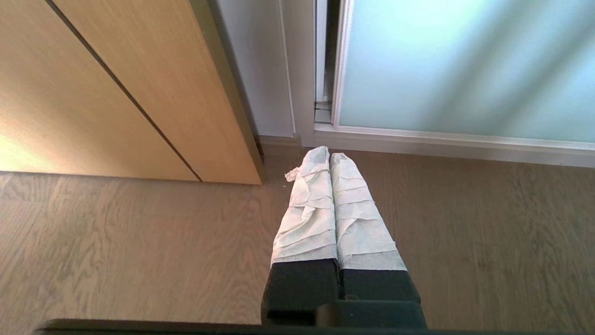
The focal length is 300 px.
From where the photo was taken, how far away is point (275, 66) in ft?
1.691

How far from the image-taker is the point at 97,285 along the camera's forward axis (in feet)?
2.098

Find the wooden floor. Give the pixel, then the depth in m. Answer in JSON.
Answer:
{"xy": [116, 242], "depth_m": 0.676}

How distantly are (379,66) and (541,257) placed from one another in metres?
0.551

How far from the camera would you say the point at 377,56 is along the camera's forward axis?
512 millimetres

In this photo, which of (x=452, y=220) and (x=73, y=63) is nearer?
(x=73, y=63)

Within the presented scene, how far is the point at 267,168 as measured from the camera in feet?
2.462

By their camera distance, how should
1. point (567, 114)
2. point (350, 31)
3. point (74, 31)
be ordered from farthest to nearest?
point (567, 114), point (350, 31), point (74, 31)

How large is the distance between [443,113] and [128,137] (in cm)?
62.6

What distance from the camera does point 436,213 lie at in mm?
703

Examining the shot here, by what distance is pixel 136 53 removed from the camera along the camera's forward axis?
358mm

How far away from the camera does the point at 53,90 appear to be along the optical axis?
0.436m

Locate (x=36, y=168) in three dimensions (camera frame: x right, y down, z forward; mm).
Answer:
(-615, -8, 718)

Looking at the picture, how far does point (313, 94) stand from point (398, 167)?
1.009 ft

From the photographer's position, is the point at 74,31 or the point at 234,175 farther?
the point at 234,175

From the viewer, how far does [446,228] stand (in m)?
0.688

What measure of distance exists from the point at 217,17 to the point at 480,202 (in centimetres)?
67.7

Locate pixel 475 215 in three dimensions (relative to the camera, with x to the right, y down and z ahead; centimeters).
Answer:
(41.3, 10.1, 69.9)

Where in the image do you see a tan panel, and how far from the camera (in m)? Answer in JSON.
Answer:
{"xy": [93, 83], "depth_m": 0.416}
